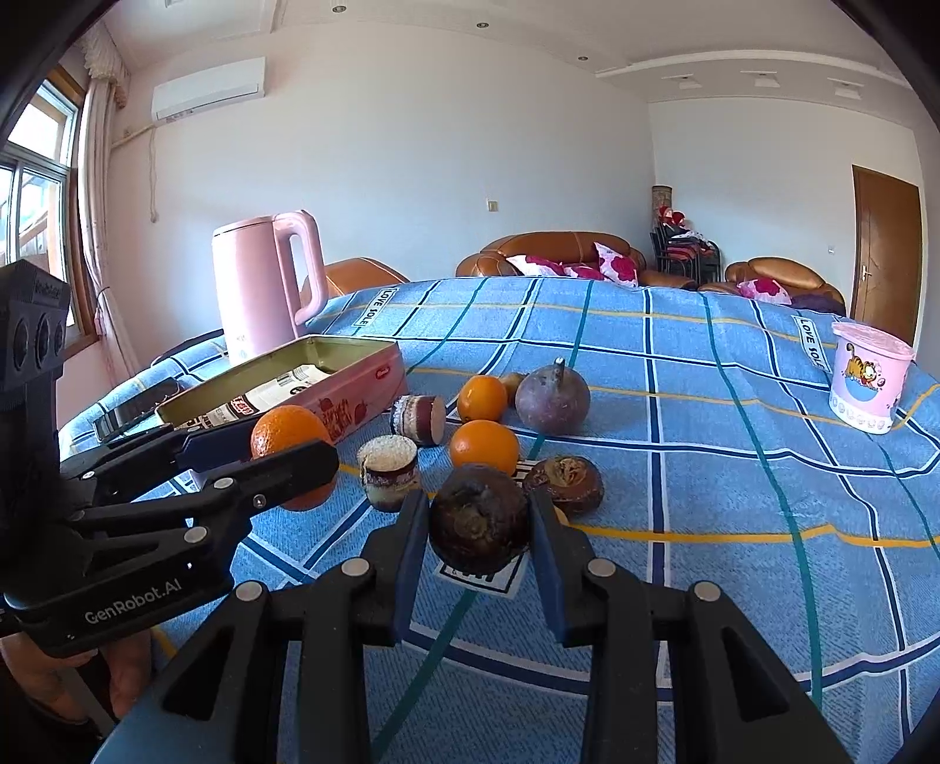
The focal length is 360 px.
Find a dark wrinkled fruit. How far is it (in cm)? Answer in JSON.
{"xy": [479, 518], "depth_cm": 10.6}
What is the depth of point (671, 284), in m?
2.826
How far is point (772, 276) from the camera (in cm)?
239.4
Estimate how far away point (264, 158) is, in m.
1.618
